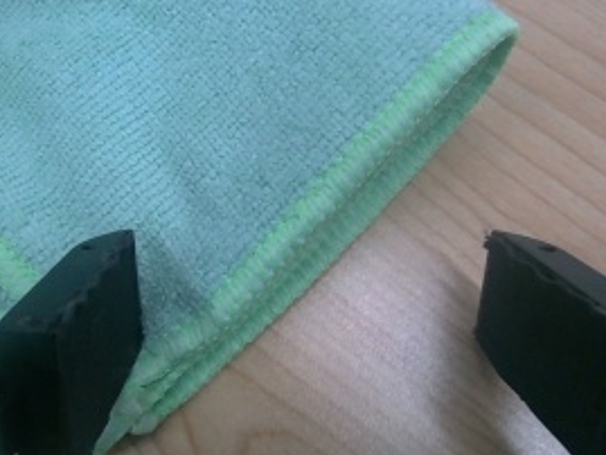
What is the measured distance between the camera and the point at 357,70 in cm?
9.0

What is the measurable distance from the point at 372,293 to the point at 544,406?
4.1 cm

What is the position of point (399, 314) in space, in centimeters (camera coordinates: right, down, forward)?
(2.1, 1.9, 10.7)

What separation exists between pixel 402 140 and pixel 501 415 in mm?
58

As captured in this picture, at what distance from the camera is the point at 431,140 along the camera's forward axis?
0.361 ft

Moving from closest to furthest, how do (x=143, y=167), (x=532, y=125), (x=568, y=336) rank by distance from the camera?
(x=568, y=336)
(x=143, y=167)
(x=532, y=125)

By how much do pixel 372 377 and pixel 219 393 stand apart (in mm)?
32

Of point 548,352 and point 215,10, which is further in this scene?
point 215,10

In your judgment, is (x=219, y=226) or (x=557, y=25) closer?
(x=219, y=226)

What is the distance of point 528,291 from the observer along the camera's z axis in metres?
0.078

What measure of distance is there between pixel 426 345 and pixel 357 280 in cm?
2.0

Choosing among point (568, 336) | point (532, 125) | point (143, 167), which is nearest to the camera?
point (568, 336)

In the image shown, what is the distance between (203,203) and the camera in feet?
0.294

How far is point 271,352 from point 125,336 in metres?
0.035

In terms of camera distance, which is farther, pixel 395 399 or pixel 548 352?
pixel 395 399

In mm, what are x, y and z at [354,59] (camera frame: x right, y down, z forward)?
(9, -31, 90)

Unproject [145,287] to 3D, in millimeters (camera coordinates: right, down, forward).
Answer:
(-29, 11, 87)

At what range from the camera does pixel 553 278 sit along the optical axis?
7.4 centimetres

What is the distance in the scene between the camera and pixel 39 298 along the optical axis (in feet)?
0.206

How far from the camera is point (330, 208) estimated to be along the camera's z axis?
0.092 metres

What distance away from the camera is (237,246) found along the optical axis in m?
0.087

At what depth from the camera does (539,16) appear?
0.476ft

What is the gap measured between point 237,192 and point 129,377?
0.038 m
